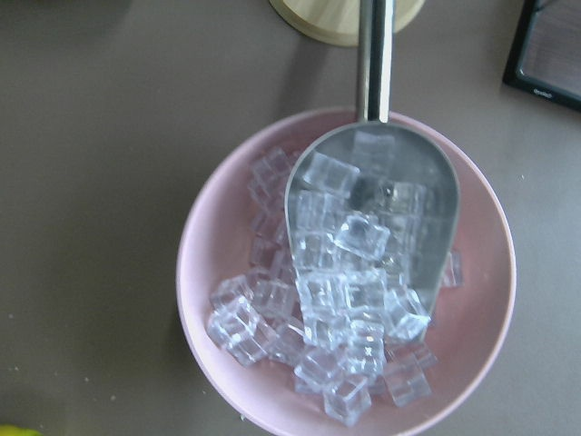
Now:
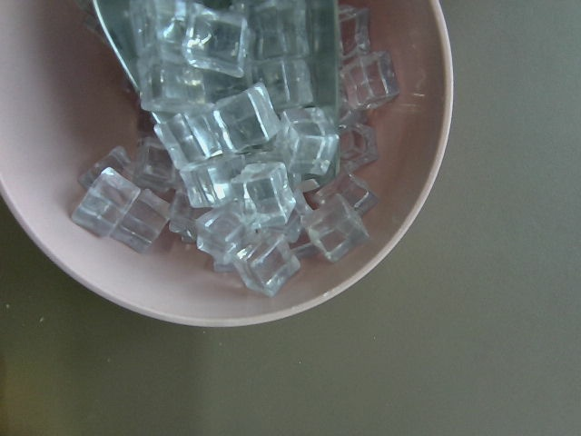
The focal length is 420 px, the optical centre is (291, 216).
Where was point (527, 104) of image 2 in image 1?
[538, 299]
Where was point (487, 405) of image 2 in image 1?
out of view
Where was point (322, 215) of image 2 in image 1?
[395, 367]
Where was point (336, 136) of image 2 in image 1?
[428, 318]
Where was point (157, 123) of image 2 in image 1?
[297, 277]
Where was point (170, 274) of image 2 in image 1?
[265, 389]
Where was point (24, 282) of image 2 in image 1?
[110, 362]
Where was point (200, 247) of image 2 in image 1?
[296, 372]
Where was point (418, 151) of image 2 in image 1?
[475, 335]
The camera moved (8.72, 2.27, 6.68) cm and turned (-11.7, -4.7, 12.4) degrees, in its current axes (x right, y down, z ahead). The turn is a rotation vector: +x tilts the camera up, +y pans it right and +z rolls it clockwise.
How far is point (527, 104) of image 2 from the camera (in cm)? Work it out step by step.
Same point in image 1: (538, 299)
Lens distortion: small
Corrected for the turn = (538, 299) rotated by (11.7, 4.7, -12.4) degrees = (588, 154)
Disparity in x = 588 - 527 = 61 px
Pixels from centre = 588 - 291 = 297 px
Depth = (focal length * move right - pixels from centre * move ahead) / disparity = (420 * 8.72 - 297 * 6.68) / 61 = (3662.4 - 1983.96) / 61 = 1678.44 / 61 = 27.5 cm
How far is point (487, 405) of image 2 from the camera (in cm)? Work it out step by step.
Same point in image 1: out of view, so can't triangulate
Depth by eye ~ 30.3 cm
